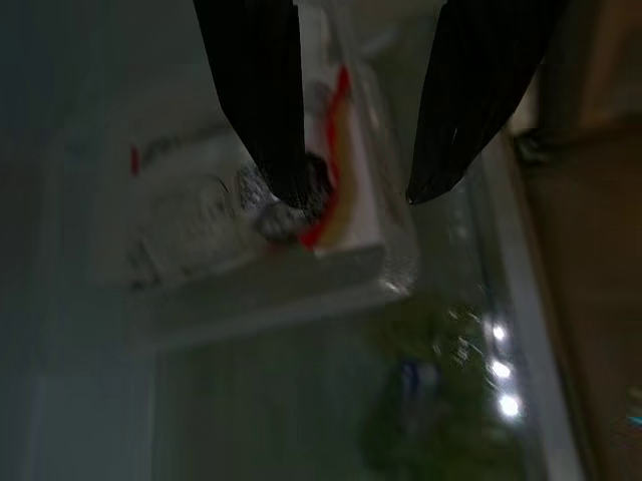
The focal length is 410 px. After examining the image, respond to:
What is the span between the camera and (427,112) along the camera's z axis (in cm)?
8.9

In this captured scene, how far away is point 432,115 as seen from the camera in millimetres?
86

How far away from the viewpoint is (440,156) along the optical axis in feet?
0.287

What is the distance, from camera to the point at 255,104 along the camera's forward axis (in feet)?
0.249

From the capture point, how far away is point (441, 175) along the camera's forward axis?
0.300 ft

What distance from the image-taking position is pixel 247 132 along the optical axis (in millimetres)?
83

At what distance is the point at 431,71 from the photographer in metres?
0.082

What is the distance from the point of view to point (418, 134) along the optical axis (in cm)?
9.5
